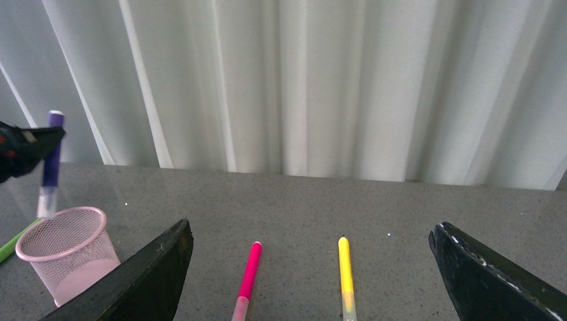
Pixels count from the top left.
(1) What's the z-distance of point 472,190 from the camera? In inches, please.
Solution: 24.9
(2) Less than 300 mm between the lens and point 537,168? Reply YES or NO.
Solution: NO.
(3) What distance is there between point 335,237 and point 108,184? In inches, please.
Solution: 20.9
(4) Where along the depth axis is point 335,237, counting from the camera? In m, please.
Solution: 0.519
